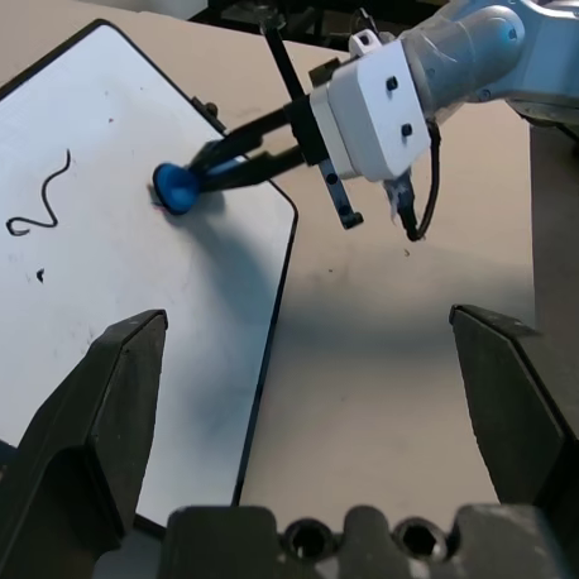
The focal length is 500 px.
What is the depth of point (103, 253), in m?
0.11
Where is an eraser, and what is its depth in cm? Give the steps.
Location: (172, 186)
Endpoints: (156, 168), (193, 205)
Apparent span = sqrt((193 - 156)**2 + (205 - 168)**2) = 52 px
Real span ~ 1.4 cm
Distance = focal length * real span / apparent span = 500 * 1.4 / 52 = 13.5 cm
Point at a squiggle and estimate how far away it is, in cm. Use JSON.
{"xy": [43, 195], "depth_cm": 10.7}
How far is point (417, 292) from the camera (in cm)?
16.3
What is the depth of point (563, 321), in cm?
69.0
